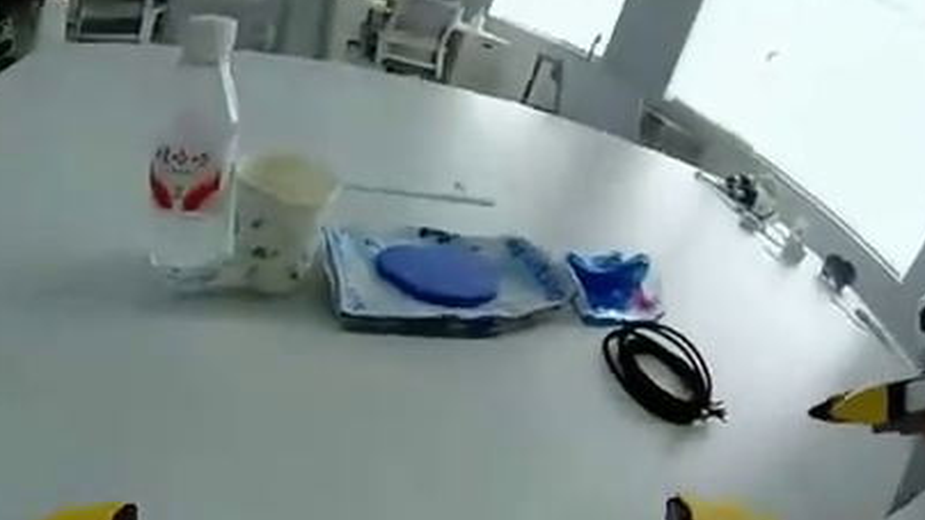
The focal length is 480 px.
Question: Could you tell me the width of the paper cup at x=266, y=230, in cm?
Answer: 5.3 cm.

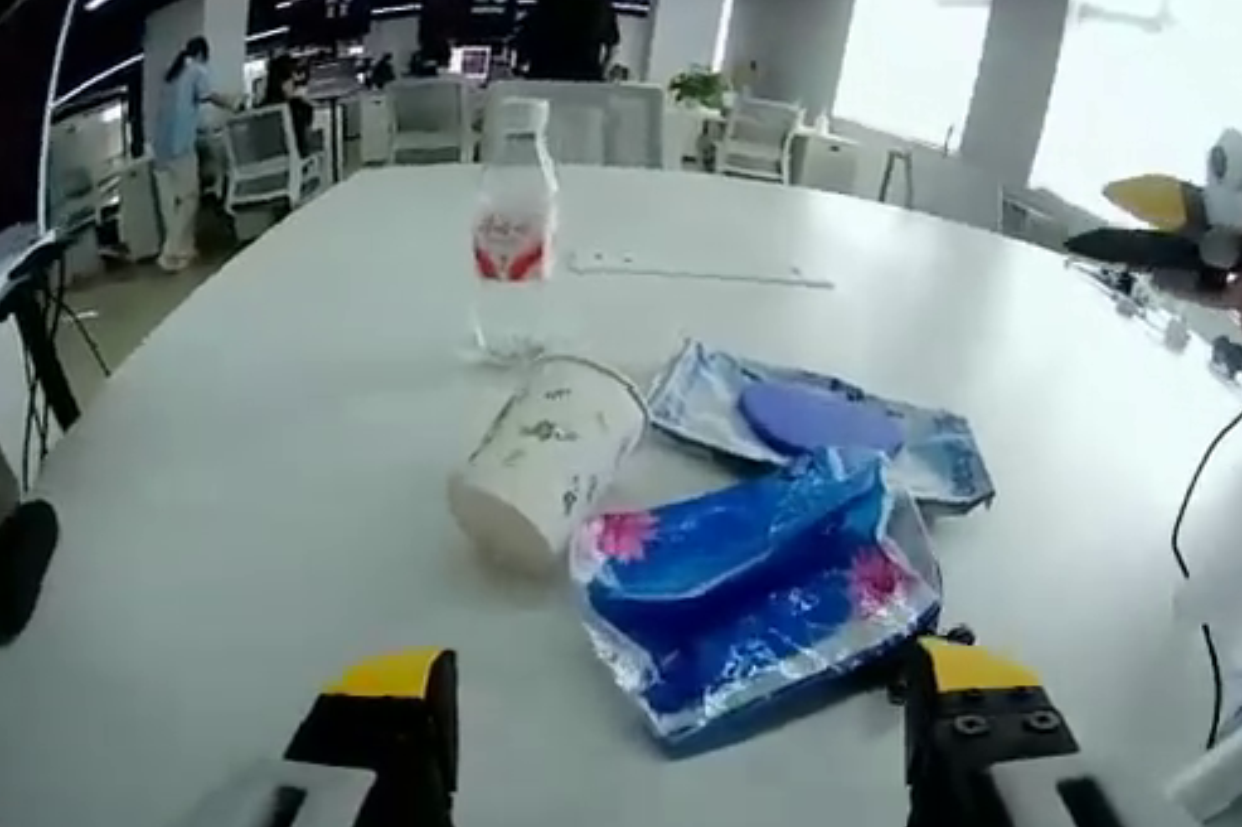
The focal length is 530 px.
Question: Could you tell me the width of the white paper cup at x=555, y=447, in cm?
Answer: 5.4 cm.

